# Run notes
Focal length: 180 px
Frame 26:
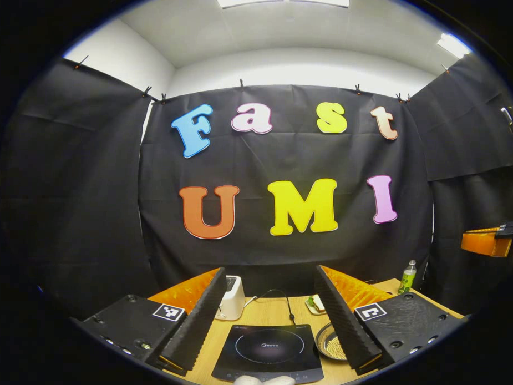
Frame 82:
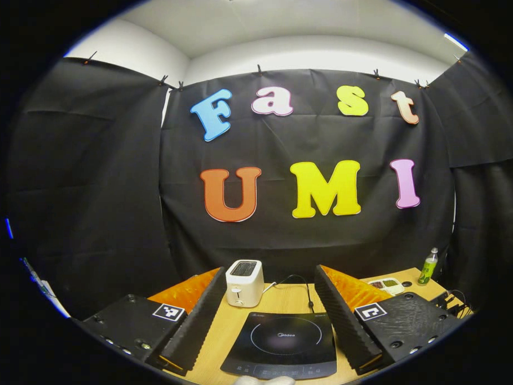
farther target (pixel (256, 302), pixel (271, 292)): Pixel (271, 292)
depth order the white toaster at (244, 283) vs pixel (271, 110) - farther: Pixel (271, 110)
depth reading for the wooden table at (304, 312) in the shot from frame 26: 54 cm
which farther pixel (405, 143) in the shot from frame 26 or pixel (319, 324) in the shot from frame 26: Pixel (405, 143) in the shot from frame 26
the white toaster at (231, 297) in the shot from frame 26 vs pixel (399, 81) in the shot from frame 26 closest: The white toaster at (231, 297) in the shot from frame 26
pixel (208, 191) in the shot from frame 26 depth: 85 cm
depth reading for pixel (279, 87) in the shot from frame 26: 88 cm
